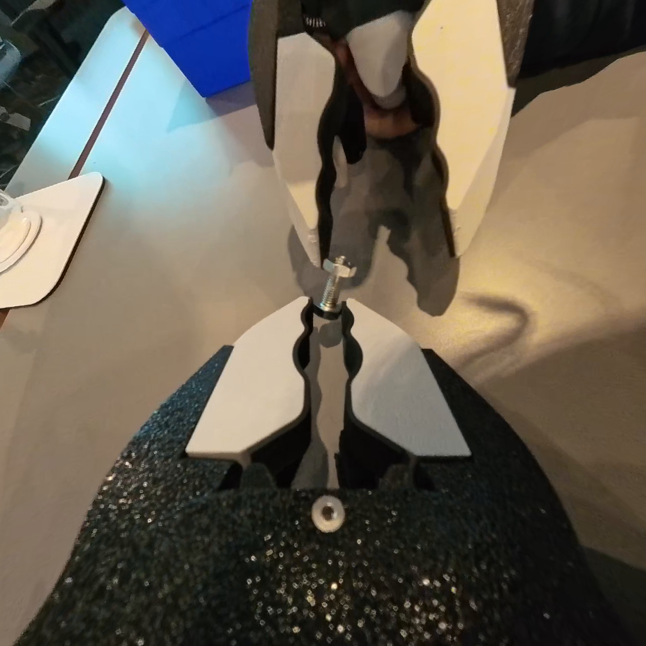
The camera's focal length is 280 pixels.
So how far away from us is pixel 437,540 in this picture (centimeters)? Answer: About 4.6 cm.
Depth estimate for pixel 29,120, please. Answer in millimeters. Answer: About 2332 mm.
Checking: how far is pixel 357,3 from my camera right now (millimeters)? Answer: About 108 mm.
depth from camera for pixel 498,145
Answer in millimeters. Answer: About 97 mm.
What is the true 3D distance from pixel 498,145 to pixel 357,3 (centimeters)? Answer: About 8.0 cm.
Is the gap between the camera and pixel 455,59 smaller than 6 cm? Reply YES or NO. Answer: NO.
